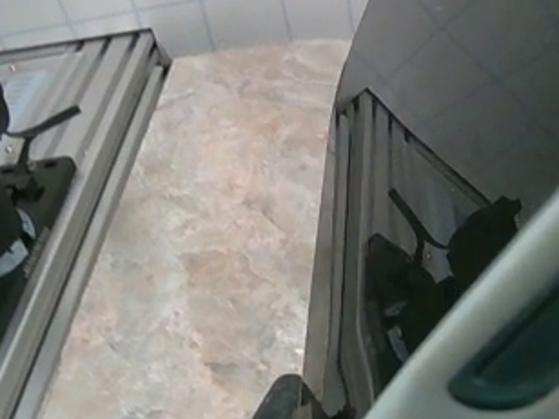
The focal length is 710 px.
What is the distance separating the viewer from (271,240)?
0.450 m

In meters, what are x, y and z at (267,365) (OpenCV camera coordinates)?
(-0.005, 0.081, 0.379)

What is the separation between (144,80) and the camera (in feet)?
2.214

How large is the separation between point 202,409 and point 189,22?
448mm

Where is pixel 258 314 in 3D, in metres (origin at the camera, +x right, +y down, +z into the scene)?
(-0.011, 0.058, 0.407)

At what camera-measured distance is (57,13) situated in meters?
0.711

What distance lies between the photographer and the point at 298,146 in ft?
1.703

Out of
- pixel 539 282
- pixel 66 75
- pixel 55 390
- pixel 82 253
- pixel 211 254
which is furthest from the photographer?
pixel 66 75

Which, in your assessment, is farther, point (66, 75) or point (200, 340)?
point (66, 75)

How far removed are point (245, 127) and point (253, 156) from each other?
41mm

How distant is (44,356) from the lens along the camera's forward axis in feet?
1.379

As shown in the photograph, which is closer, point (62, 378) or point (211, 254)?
point (62, 378)

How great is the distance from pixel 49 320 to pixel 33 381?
1.95 inches

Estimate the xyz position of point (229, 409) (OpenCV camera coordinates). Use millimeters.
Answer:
(-24, 98, 365)

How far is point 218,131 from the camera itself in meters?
0.555

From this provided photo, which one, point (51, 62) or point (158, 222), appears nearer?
point (158, 222)

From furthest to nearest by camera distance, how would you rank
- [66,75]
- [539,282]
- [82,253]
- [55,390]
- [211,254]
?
[66,75], [82,253], [211,254], [55,390], [539,282]

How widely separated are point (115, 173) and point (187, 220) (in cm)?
9.8

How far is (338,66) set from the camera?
595 millimetres

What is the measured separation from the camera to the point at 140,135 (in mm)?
599

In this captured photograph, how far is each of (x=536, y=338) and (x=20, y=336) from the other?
1.365 ft

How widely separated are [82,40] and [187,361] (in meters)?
0.451

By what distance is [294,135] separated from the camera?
530 millimetres
